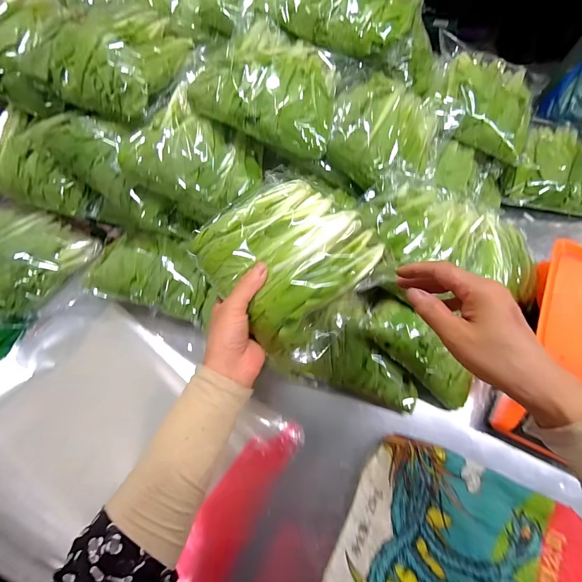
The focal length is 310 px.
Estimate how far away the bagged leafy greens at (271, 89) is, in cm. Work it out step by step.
Endpoints: (188, 87), (326, 152)
Real size: about 21.7 cm
Apparent size = sqrt((326 - 188)^2 + (152 - 87)^2) = 153 px
Distance = focal length * real size / apparent size = 310 * 21.7 / 153 = 44.0 cm
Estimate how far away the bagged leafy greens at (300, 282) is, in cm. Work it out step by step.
Endpoints: (220, 296), (343, 203)
Real size: about 17.4 cm
Apparent size = sqrt((343 - 220)^2 + (296 - 203)^2) = 154 px
Distance = focal length * real size / apparent size = 310 * 17.4 / 154 = 35.0 cm
